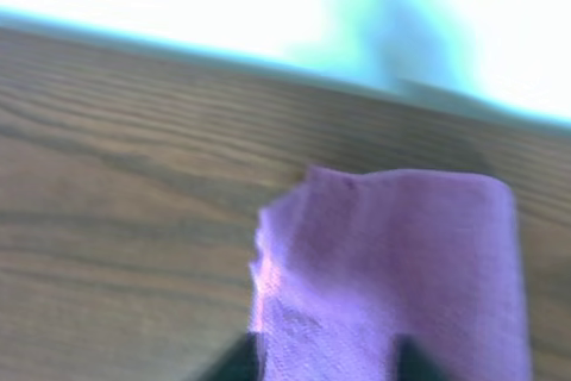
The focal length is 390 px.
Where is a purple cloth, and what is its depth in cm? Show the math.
Location: (388, 261)
Opposite edges: (256, 294), (522, 294)
Size in pixels = 522 - 256 = 266 px
True size ≈ 14.3 cm
Distance from the camera = focal length × true size / size in pixels = 390 × 14.3 / 266 = 21.0 cm
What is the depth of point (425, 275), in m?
0.20
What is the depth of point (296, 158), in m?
0.26
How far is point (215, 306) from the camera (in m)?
0.24
